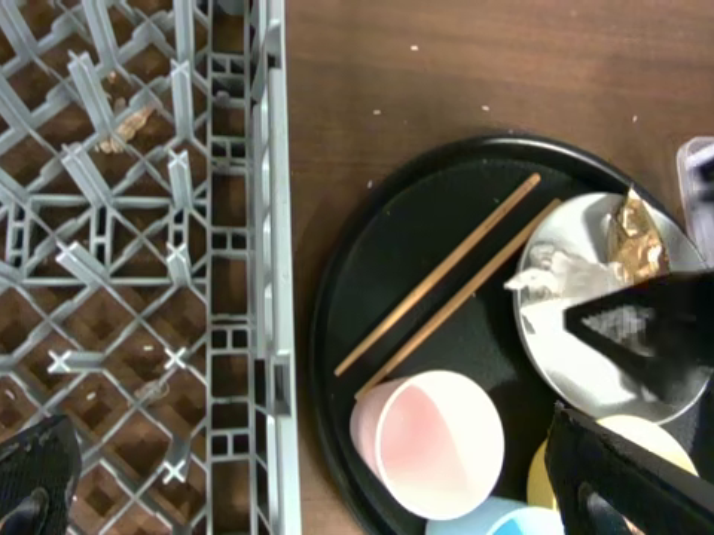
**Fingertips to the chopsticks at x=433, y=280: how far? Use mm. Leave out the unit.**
294

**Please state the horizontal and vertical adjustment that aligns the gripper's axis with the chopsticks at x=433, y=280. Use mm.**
91 to the right, then 100 down

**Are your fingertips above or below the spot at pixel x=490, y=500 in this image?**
above

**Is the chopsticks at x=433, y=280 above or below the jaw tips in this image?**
above

